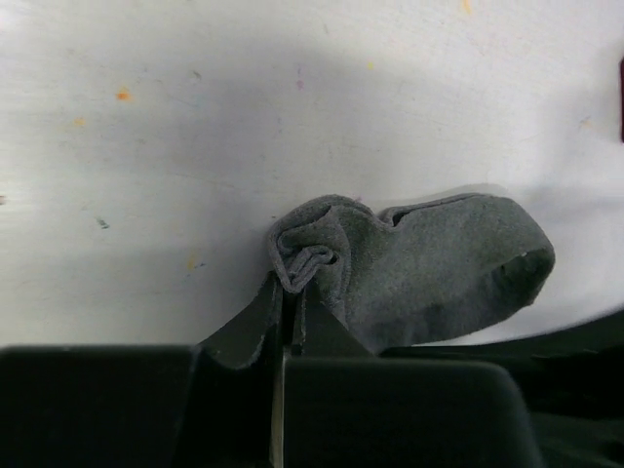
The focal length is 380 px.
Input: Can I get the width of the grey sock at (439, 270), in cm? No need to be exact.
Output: From the image, the width of the grey sock at (439, 270) is estimated at 7 centimetres.
